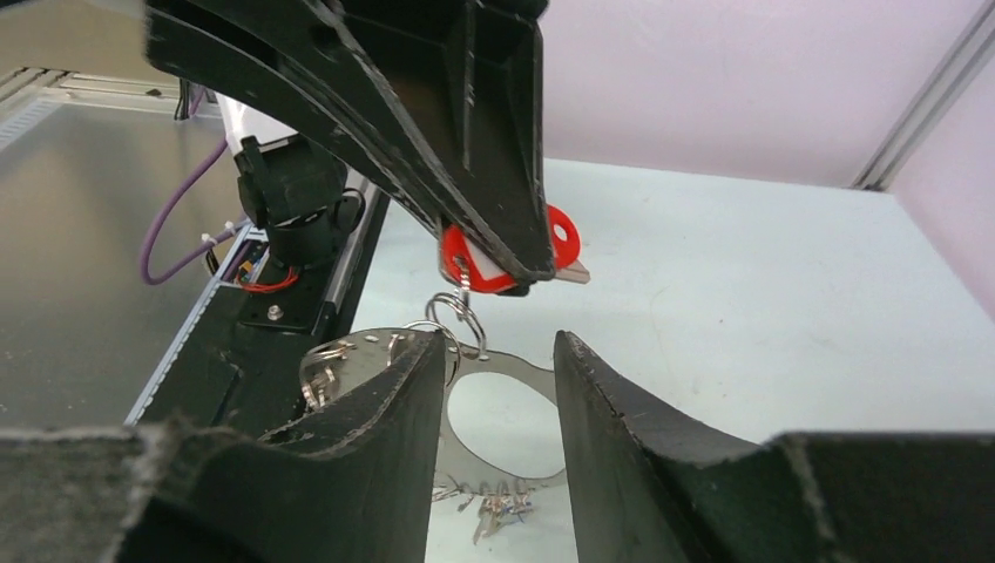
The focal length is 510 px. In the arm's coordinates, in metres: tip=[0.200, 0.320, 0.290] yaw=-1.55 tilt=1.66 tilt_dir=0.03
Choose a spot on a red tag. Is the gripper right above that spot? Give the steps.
Red tag: pixel (492, 280)
Spot straight below the gripper: below the image
Gap right in the image: about -0.004 m
Gap up in the image: about 0.007 m
Image right, in the arm's axes = (cos(yaw), sin(yaw)) = (cos(-1.55), sin(-1.55)) = (0.021, -1.000)
Image up, in the arm's axes = (-sin(yaw), cos(yaw)) = (1.000, 0.021)
Move = gap right * image right + gap up * image up = -0.004 * (0.021, -1.000) + 0.007 * (1.000, 0.021) = (0.007, 0.004) m
Target = tip + move = (0.200, 0.320) + (0.007, 0.004) = (0.207, 0.324) m
Distance to move = sqrt(0.007^2 + 0.004^2) = 0.008 m
Lined up (within 0.02 m)? 0.008 < 0.02, so yes
